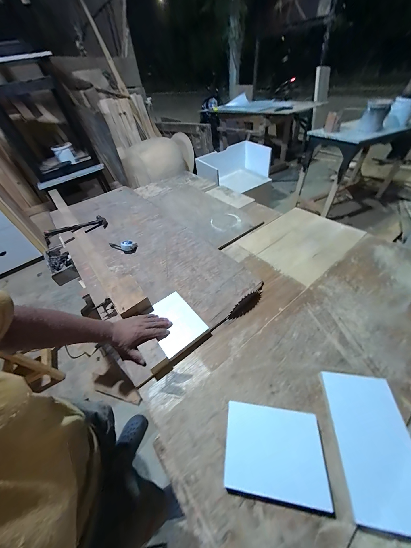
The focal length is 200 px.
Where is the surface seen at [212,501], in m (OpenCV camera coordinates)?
(0.013, 0.406, 0.357)

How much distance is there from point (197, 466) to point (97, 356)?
139.1 centimetres

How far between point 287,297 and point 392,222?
2169 millimetres

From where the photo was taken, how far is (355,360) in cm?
49.7

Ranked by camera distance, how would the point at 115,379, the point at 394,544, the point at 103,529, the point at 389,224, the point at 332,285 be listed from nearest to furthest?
the point at 394,544 < the point at 103,529 < the point at 332,285 < the point at 115,379 < the point at 389,224

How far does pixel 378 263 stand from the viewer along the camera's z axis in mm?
716

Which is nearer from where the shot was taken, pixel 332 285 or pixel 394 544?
pixel 394 544

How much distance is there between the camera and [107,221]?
109.2cm

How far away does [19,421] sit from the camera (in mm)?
213

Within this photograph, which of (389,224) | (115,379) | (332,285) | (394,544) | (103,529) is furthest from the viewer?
(389,224)

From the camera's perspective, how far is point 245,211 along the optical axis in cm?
104.8

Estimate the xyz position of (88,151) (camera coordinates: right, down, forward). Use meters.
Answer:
(-1.331, -1.396, 2.279)

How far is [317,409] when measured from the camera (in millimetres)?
439

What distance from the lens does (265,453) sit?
1.254 feet

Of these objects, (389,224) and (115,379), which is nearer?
(115,379)

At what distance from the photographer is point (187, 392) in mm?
483

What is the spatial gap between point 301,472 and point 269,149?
2.522m

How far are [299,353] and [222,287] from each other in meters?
0.300

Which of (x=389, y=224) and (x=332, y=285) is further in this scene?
(x=389, y=224)

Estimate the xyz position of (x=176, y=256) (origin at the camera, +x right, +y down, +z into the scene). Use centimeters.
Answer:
(-12.0, -7.1, 83.0)

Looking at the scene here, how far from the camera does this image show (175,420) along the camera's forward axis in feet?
1.465

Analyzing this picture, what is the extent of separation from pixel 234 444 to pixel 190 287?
17.33 inches

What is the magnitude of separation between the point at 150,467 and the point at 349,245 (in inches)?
55.27
